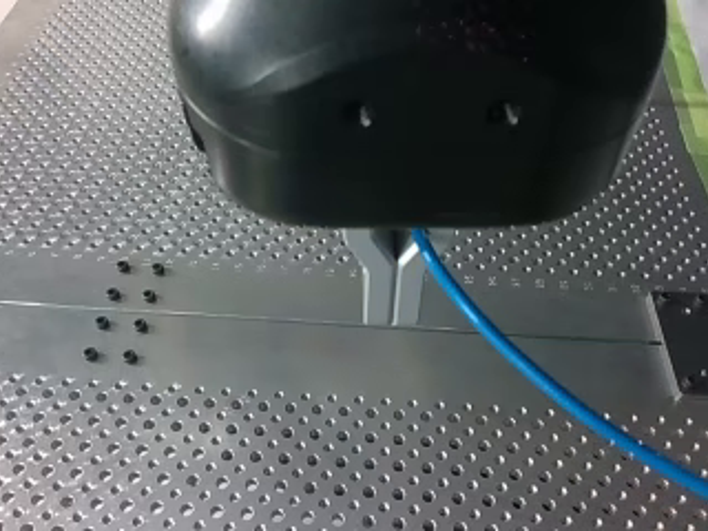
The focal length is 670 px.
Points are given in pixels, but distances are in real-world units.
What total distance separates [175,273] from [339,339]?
0.156m

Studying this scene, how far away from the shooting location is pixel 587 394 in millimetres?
507

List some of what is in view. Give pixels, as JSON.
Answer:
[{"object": "blue cable", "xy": [571, 403]}]

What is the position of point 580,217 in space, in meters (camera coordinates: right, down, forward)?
(0.211, -0.044, 0.633)

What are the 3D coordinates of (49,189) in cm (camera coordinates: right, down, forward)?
(-28.9, -7.2, 63.7)

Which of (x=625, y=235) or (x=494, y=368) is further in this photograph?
(x=625, y=235)

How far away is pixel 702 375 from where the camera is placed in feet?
1.695

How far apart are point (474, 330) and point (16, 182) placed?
1.481 feet

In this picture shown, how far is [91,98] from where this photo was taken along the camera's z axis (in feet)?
2.401

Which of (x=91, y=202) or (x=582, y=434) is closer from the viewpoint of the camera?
(x=582, y=434)

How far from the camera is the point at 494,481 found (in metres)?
0.459

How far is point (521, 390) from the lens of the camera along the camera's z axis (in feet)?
1.663

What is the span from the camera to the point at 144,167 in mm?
662

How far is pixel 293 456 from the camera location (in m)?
0.465

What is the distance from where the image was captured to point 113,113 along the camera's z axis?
2.347 feet

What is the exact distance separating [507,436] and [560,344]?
0.323ft

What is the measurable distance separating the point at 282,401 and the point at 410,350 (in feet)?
0.357
